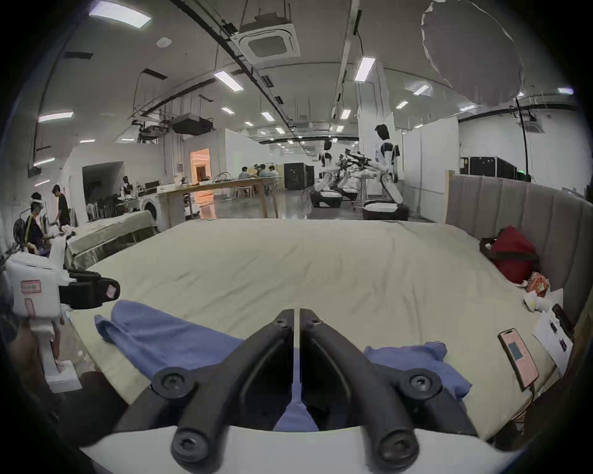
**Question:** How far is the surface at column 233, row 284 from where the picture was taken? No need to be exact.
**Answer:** 0.4 meters

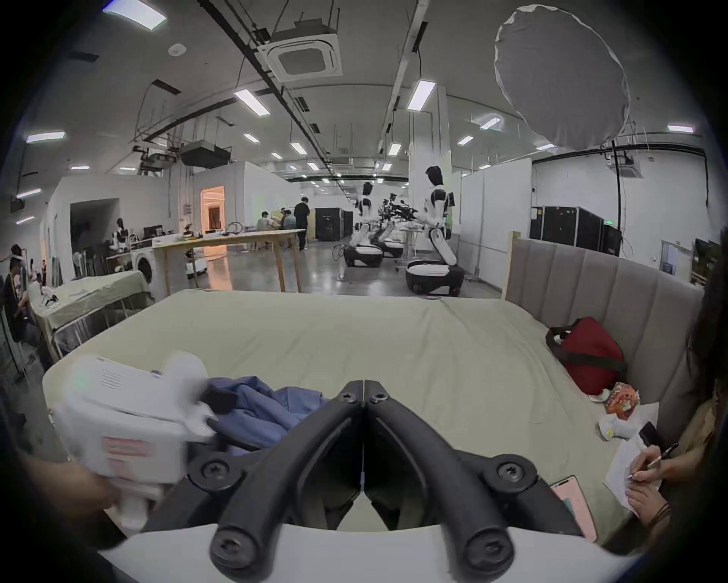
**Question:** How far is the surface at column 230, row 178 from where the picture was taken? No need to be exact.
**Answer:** 5.5 meters

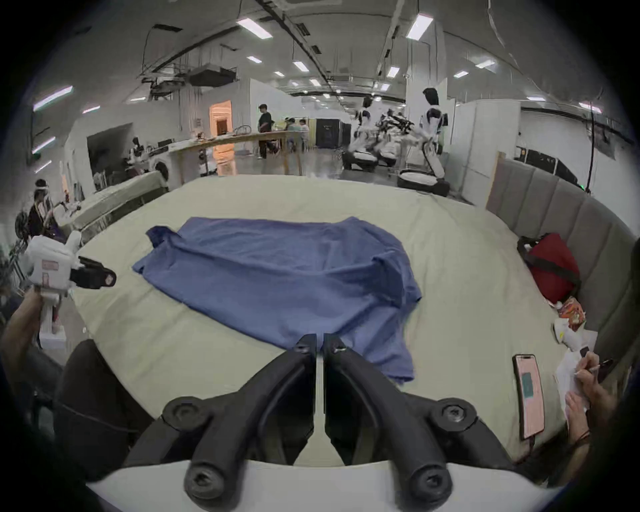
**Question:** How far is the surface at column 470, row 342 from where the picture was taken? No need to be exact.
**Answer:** 0.2 meters

